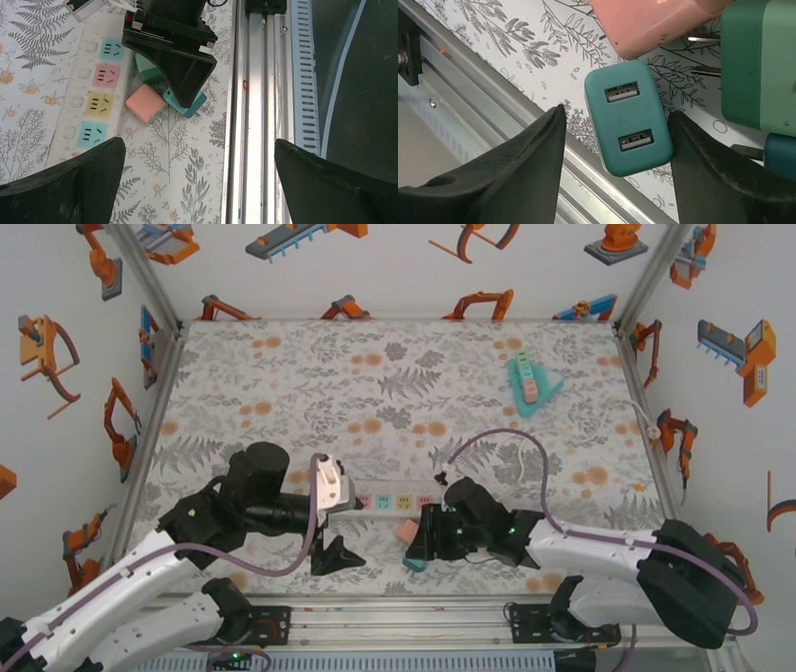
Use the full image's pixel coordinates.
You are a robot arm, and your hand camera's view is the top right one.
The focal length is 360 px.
**Check the length of the teal plug @ (629,116).**
~1.6 inches

**The teal plug @ (629,116) — how wide is it in reality?**
~1.0 inches

**How much distance separates the camera from the teal plug @ (629,116)?**
~5.2 inches

